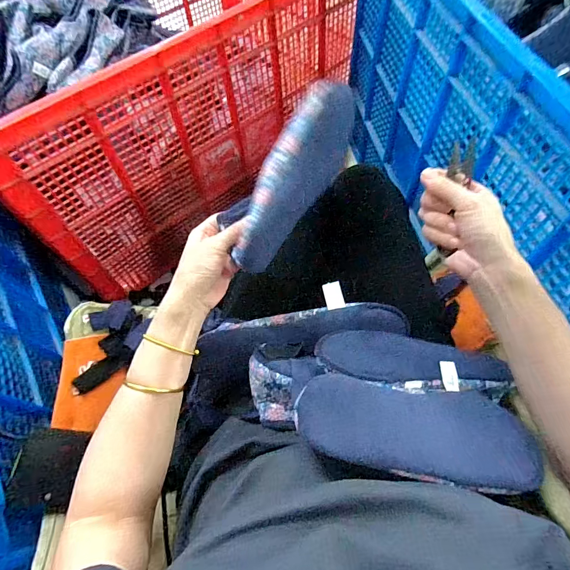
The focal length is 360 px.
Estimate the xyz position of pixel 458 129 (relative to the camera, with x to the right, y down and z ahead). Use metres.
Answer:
(0.280, -0.250, 0.585)

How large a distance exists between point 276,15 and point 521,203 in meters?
0.669

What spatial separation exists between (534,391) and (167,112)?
787 mm

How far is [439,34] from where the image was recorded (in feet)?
1.953

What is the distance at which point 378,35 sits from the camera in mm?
816

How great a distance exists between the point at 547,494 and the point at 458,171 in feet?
1.114

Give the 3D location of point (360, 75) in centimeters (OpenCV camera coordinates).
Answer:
(19.8, -54.9, 95.3)

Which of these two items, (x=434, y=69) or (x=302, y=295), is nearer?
(x=302, y=295)

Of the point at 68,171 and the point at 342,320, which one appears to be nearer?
the point at 342,320

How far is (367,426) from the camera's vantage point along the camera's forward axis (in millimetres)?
301

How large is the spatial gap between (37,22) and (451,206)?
106.2cm

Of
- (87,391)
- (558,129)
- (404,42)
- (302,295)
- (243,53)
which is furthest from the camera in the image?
(243,53)

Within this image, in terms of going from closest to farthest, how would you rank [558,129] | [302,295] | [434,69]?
[558,129], [302,295], [434,69]

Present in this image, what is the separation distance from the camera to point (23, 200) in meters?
0.657

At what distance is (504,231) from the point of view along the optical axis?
33.6cm

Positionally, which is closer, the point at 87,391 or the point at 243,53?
the point at 87,391

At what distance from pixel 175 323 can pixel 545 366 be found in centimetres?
35.3

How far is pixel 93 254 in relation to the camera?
0.844 metres

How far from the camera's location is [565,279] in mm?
443

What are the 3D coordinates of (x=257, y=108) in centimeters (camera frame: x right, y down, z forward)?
(-7.1, -45.1, 93.0)

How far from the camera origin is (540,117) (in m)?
0.433

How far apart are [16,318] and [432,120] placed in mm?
842

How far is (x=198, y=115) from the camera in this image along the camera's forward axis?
0.824m
